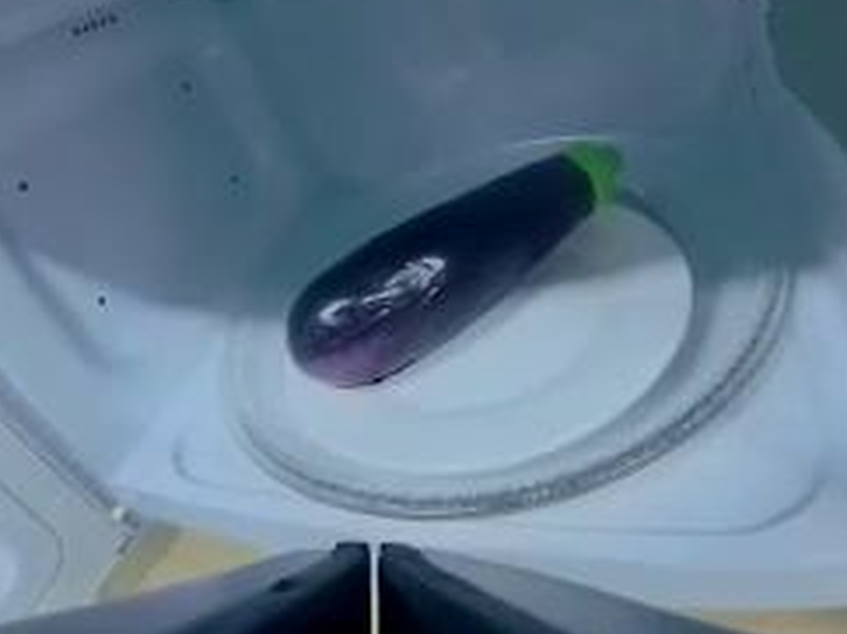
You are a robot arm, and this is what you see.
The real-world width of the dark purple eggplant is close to 41 millimetres.
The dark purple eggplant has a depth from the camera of 181 millimetres.
